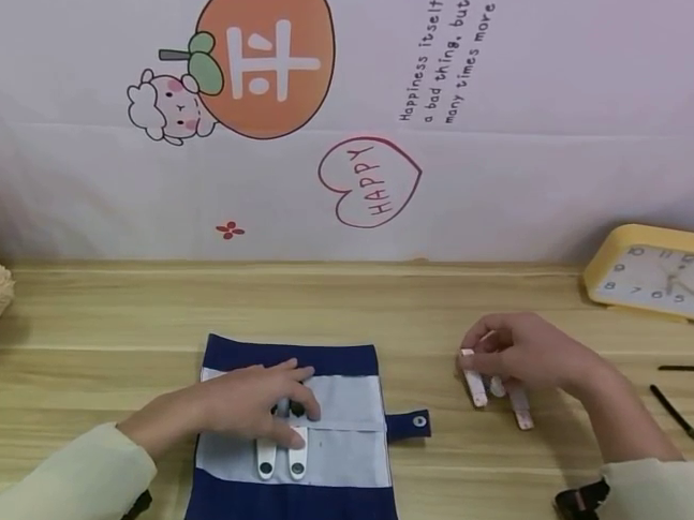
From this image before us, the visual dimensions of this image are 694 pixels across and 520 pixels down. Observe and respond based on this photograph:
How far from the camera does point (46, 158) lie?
0.51 metres

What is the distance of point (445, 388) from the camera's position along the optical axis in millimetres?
551

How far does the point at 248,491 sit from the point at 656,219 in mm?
554

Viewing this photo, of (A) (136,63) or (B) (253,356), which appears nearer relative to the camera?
(A) (136,63)

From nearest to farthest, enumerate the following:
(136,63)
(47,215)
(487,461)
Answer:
1. (136,63)
2. (487,461)
3. (47,215)

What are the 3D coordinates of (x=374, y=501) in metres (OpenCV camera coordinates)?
(0.024, 0.232, 0.436)

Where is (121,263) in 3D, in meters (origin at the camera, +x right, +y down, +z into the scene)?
(-0.292, 0.003, 0.627)

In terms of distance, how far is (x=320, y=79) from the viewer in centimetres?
48.8

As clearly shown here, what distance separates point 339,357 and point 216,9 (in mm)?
382

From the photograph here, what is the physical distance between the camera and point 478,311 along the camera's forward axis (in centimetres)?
65.3

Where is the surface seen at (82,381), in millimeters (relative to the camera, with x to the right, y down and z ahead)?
(-281, 143, 495)

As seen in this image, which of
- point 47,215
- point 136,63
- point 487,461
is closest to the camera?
point 136,63

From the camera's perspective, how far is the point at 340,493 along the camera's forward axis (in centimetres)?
43.7

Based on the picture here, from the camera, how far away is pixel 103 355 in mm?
522

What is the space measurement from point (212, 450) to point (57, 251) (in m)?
0.36

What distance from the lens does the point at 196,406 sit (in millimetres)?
374

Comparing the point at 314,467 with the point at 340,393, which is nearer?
the point at 314,467

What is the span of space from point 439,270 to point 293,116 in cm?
31.5

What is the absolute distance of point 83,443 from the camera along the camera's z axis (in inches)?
12.65

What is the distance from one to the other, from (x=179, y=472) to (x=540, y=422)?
1.165 feet

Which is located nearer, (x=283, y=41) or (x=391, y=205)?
(x=283, y=41)

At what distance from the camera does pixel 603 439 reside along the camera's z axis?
434 mm

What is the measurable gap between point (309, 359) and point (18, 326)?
0.34m
